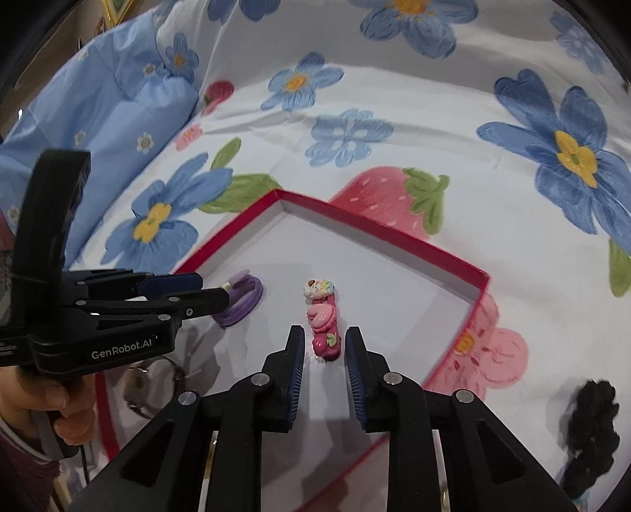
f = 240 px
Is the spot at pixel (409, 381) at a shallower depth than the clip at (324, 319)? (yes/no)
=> Yes
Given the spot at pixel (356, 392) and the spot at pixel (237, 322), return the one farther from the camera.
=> spot at pixel (237, 322)
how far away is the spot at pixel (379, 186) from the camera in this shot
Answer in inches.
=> 8.3
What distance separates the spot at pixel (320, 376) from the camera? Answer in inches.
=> 5.4
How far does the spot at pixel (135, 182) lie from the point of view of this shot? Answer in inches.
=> 16.0
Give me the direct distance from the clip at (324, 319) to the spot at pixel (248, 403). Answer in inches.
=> 3.3
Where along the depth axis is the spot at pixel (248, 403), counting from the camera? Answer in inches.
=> 2.6
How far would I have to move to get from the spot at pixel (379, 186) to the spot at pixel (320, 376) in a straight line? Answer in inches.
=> 6.7
